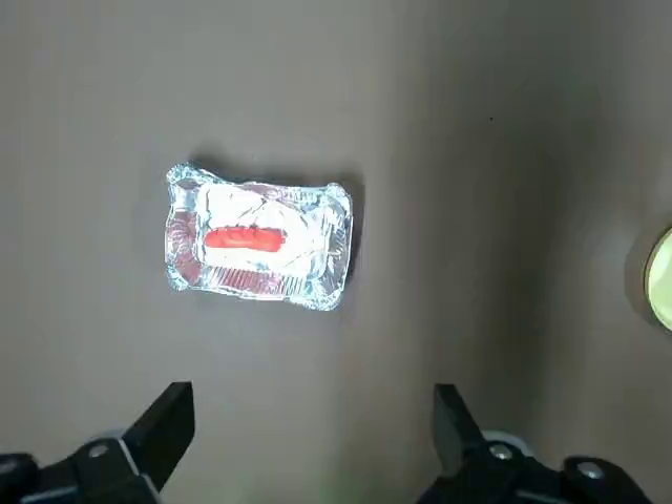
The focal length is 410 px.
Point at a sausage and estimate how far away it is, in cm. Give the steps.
Location: (243, 237)
Endpoints: (206, 235), (284, 241)
Span in pixels = sqrt((284 - 206)^2 + (241 - 235)^2) = 78 px
Actual span ≈ 9.8 cm
Distance = focal length * actual span / span in pixels = 410 * 9.8 / 78 = 51.5 cm
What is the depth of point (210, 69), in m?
0.488
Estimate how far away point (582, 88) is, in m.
0.488
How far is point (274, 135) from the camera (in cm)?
50.6
